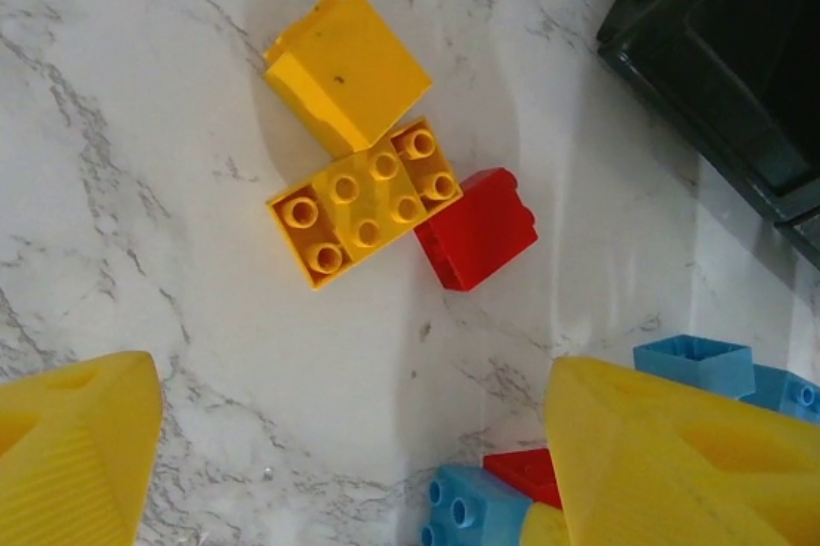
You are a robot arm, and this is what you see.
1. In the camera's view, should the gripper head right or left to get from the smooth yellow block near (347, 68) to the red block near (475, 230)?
right
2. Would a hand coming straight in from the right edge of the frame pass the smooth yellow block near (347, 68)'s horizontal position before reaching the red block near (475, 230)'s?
no
